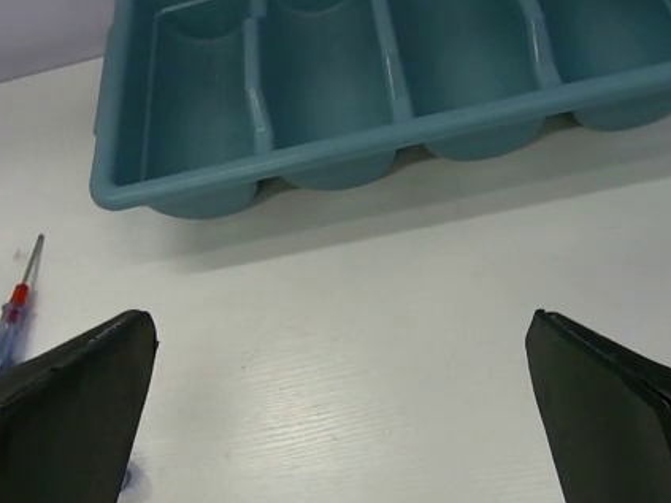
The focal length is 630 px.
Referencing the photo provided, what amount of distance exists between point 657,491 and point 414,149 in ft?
1.589

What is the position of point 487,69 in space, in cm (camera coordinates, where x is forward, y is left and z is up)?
(55.5, -13.6, 16.4)

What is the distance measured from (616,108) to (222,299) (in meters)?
0.347

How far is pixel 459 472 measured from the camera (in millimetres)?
418

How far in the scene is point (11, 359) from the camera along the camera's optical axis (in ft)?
1.792

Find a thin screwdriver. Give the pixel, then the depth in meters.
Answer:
(13, 303), 0.558 meters

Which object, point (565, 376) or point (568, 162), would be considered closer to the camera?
point (565, 376)

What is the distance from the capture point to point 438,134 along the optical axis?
1.469 feet

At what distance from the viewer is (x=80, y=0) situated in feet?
2.265

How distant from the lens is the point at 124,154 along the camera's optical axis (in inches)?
20.98

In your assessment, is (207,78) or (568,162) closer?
(568,162)

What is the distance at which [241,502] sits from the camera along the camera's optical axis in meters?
0.443

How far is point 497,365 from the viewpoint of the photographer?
0.446 meters

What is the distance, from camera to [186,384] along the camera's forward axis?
0.497 metres

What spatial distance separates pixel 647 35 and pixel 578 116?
10.6 cm

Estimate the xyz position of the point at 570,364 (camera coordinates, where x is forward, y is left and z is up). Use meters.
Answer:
(0.120, -0.045, -0.022)

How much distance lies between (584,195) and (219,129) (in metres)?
0.336

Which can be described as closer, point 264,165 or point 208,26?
point 264,165
